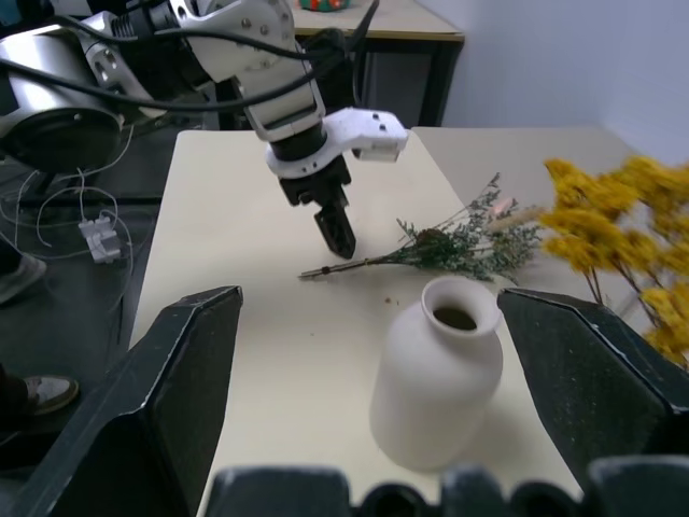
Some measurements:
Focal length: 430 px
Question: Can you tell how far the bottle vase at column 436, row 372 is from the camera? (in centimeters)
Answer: 25.7 cm.

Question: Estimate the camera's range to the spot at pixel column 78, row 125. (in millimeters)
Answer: 274 mm.

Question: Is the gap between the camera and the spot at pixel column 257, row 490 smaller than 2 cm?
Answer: No.

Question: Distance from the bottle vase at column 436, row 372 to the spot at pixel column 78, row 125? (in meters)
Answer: 0.277 m.

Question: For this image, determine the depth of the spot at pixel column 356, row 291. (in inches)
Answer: 17.8 in.

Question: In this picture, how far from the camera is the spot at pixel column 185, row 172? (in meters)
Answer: 0.603 m.

